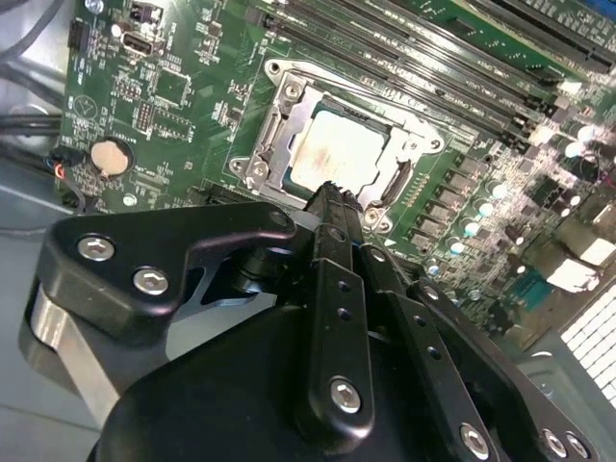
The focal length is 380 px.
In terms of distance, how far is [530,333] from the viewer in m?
0.240

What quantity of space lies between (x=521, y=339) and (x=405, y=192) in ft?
0.402

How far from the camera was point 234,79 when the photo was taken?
19.2 centimetres

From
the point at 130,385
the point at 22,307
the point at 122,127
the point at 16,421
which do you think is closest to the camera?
the point at 130,385

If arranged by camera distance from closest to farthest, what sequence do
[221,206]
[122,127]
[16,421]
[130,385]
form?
1. [130,385]
2. [221,206]
3. [16,421]
4. [122,127]

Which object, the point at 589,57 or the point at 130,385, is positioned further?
the point at 589,57

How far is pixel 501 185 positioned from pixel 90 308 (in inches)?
8.18

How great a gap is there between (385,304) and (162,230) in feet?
0.190

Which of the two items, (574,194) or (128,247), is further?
(574,194)

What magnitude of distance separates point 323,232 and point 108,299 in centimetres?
6.7

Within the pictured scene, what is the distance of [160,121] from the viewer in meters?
0.203

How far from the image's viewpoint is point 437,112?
197 millimetres

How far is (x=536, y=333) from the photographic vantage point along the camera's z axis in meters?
0.237

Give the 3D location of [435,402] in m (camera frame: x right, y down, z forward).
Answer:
(0.024, 0.032, 0.069)

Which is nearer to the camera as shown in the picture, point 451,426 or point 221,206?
point 451,426

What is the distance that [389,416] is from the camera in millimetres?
70

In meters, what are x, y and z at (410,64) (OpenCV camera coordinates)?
(0.051, -0.080, 0.185)

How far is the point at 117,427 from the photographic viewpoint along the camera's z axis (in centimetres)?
5.0

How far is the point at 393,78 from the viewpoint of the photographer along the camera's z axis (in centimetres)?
18.9

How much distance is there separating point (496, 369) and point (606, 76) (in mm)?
178

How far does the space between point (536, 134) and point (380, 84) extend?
80 millimetres

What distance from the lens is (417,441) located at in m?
0.068

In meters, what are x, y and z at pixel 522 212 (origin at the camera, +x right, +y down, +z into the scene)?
(0.128, -0.010, 0.225)
